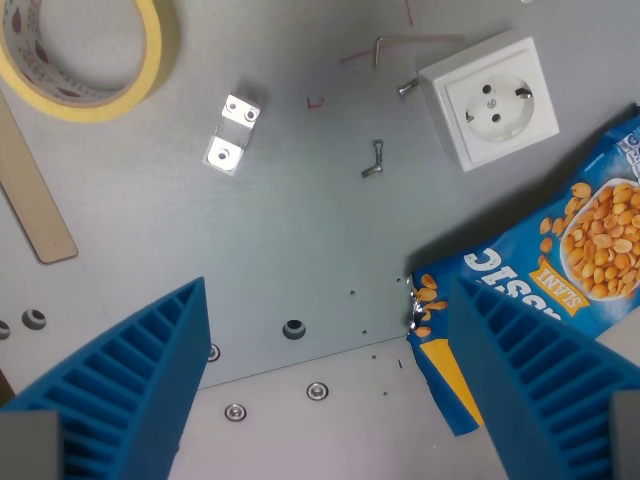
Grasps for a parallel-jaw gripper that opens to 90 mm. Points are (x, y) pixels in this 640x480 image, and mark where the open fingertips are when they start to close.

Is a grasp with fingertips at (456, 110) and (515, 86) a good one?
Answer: No

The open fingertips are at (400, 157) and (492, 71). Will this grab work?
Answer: No

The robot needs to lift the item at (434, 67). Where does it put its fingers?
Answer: [[422, 125], [551, 71]]

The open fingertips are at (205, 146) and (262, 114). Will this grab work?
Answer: No

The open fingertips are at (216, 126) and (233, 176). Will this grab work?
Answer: No

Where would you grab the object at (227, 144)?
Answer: [[202, 116], [264, 144]]

